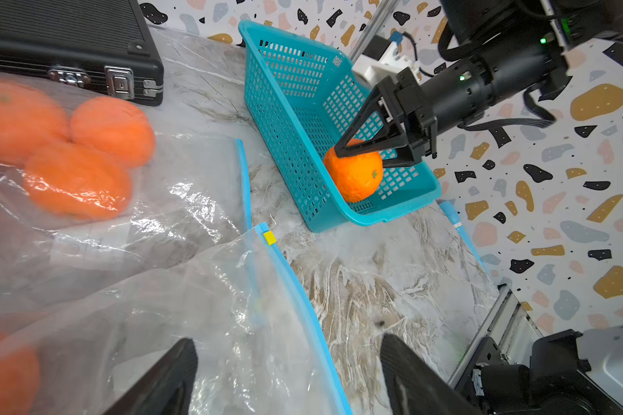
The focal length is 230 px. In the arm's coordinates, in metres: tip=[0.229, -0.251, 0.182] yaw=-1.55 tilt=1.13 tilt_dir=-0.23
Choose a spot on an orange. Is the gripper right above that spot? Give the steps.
Orange: at (111, 127)
Spot straight below the gripper: (206, 370)
Gap right in the picture ≈ -0.134 m
Gap up in the picture ≈ 0.176 m
Picture right, in the arm's axes = (cos(yaw), sin(yaw)) = (cos(-1.55), sin(-1.55)) = (0.021, -1.000)
Picture up, in the arm's axes = (-sin(yaw), cos(yaw)) = (1.000, 0.021)
Move = gap right · picture right + gap up · picture up = -0.134 · (0.021, -1.000) + 0.176 · (1.000, 0.021) = (0.173, 0.138) m
Target = tip + move = (0.229, -0.251) + (0.173, 0.138) = (0.402, -0.113) m
Length of the move = √(0.173² + 0.138²) = 0.221 m
Lined up (within 0.02 m)? 0.221 ≥ 0.02, so no
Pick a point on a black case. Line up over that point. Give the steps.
Black case: at (84, 43)
Spot straight below the gripper: (206, 370)
Gap right in the picture ≈ -0.194 m
Gap up in the picture ≈ 0.273 m
Picture right, in the arm's axes = (cos(yaw), sin(yaw)) = (cos(-1.55), sin(-1.55)) = (0.021, -1.000)
Picture up, in the arm's axes = (-sin(yaw), cos(yaw)) = (1.000, 0.021)
Move = gap right · picture right + gap up · picture up = -0.194 · (0.021, -1.000) + 0.273 · (1.000, 0.021) = (0.269, 0.200) m
Target = tip + move = (0.229, -0.251) + (0.269, 0.200) = (0.498, -0.051) m
Length of the move = √(0.269² + 0.200²) = 0.335 m
Lined up before the move (within 0.02 m)? 0.335 ≥ 0.02, so no
